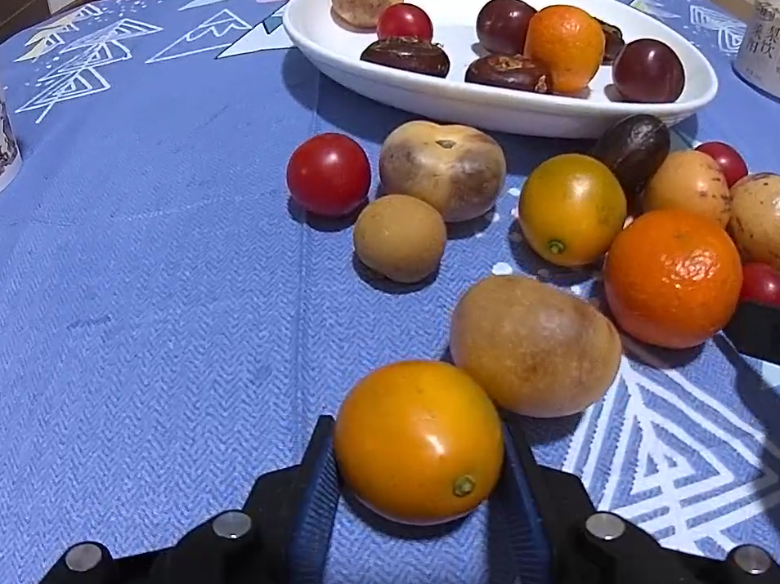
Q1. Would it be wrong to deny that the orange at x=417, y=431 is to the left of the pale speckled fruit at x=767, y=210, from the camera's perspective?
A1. yes

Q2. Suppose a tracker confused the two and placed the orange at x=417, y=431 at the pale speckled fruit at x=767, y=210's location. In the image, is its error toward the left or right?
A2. right

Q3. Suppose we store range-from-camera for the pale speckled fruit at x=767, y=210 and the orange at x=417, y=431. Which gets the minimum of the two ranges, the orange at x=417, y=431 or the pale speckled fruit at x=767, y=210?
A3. the orange

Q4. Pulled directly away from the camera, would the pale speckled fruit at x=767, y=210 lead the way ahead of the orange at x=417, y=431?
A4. yes

